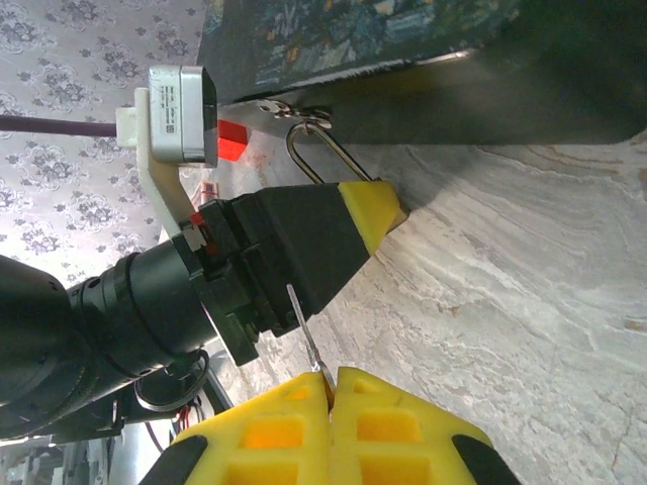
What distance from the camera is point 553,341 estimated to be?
0.143 metres

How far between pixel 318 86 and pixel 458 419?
11.3 centimetres

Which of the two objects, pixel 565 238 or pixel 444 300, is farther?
pixel 444 300

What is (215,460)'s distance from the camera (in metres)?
0.057

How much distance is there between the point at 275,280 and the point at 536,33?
0.123 meters

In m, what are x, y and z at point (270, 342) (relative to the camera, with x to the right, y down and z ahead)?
(-0.043, 0.078, 0.311)

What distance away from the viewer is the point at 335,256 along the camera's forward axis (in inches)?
6.90

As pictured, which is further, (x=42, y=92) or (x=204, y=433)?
(x=42, y=92)

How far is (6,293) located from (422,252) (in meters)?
0.171

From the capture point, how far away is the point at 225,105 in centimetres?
21.2

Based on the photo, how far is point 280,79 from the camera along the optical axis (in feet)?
0.522

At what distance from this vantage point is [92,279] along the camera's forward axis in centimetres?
18.8

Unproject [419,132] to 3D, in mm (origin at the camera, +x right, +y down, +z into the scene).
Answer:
(42, -50, 178)

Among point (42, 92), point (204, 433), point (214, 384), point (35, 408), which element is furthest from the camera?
point (42, 92)

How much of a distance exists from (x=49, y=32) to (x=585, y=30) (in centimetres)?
68.1

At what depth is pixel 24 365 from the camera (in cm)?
14.0

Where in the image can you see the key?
(306,333)

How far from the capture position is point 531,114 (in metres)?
0.122
